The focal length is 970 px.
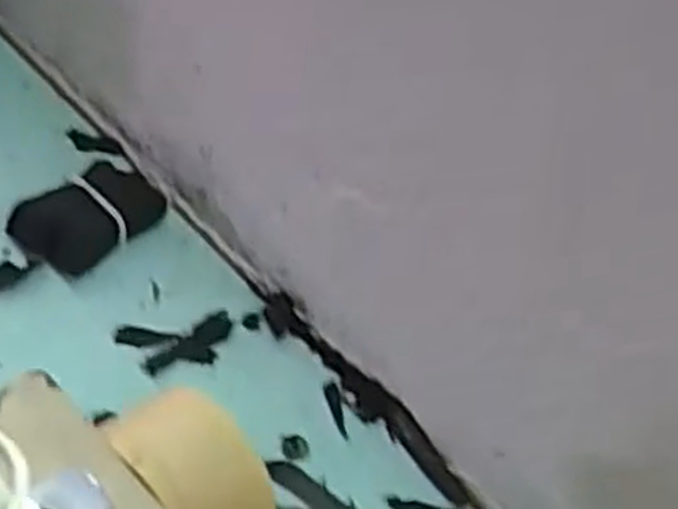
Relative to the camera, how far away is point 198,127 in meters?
0.520

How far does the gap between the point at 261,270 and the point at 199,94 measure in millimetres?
102

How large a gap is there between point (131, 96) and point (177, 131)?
34 millimetres

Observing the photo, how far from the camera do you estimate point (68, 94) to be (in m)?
0.577

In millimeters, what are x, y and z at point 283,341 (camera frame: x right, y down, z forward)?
(-30, 47, 516)

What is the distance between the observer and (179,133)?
0.535 meters

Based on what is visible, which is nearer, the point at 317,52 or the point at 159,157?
the point at 317,52

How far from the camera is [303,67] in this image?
44.1 centimetres

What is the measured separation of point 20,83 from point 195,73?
0.139m

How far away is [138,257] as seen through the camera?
20.68 inches

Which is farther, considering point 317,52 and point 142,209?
point 142,209

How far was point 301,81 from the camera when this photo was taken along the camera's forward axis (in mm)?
449

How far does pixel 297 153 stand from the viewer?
0.477 metres

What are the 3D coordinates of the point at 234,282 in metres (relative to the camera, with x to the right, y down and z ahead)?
(-0.058, 0.015, 0.537)

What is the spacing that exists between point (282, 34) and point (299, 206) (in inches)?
3.68

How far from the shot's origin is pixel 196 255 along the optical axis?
0.541 meters

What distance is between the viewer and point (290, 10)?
1.379 ft

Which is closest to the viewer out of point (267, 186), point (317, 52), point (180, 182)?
point (317, 52)

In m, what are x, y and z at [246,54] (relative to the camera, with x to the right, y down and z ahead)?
(-0.044, -0.096, 0.463)

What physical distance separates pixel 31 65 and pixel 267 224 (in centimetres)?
19.1

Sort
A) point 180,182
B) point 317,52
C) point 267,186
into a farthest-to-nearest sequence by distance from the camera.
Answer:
1. point 180,182
2. point 267,186
3. point 317,52

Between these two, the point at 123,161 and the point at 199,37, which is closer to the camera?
the point at 199,37

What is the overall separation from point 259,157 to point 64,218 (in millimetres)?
112
